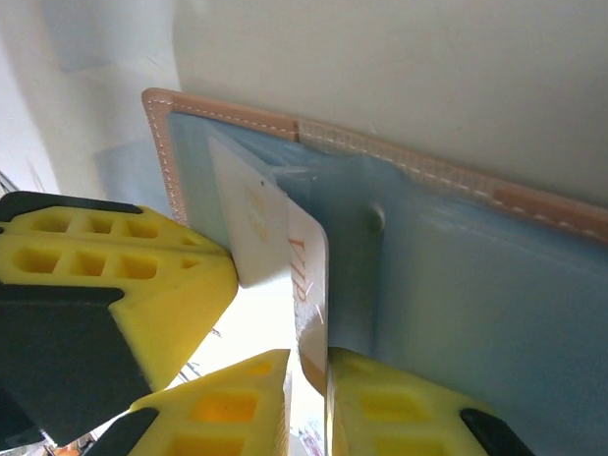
Let me know the depth of the point at <125, 274>. Round it.
11 centimetres

What's the length of the vector from the point at <110, 204> to the point at <125, 274>? Round it.
3 centimetres

Which is nearer in depth, the point at <130, 114> or the point at <481, 307>?
the point at <481, 307>

